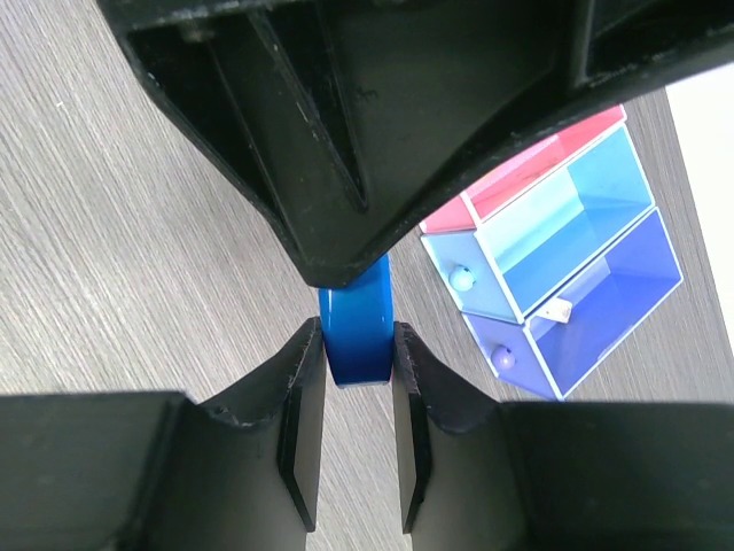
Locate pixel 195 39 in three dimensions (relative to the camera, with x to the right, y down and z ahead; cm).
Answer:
(-2.8, -3.8, 7.2)

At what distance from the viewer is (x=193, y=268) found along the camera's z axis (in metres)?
0.30

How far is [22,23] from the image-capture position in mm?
262

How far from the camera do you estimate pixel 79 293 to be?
27.8 centimetres

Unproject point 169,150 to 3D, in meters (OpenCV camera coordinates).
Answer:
(-0.131, -0.082, 0.294)

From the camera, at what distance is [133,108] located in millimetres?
285

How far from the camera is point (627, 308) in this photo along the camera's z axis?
1.260 ft

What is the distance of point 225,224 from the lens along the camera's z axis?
309mm

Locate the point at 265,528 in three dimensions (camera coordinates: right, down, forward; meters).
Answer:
(-0.016, 0.039, 0.069)

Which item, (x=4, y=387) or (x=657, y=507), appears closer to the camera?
(x=657, y=507)

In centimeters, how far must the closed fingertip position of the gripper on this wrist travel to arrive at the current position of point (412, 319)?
21.9

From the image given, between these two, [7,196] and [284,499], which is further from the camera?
[7,196]

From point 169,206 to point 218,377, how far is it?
0.12m

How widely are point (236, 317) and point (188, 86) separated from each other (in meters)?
0.26

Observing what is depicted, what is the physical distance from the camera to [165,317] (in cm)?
29.7

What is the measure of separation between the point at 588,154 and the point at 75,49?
38.8 cm

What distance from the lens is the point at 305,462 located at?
3.63 inches

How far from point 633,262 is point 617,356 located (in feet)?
0.34

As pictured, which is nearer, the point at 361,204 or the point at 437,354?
the point at 361,204

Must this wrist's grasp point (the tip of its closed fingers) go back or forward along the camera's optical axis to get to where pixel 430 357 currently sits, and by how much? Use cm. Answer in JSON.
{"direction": "back", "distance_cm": 4.2}

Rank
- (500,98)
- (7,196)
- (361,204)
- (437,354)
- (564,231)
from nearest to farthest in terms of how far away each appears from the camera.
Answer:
(500,98) < (361,204) < (7,196) < (437,354) < (564,231)

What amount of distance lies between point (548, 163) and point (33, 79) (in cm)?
34.6

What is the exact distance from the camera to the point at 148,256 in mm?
292

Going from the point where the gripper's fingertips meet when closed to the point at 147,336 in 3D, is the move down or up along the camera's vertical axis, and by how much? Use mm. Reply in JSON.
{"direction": "down", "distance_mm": 23}

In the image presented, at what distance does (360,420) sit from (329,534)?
0.296 ft

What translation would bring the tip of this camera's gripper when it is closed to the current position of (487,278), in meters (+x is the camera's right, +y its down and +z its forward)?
(0.086, -0.016, 0.162)

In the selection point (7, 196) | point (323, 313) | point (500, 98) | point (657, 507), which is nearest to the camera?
point (657, 507)
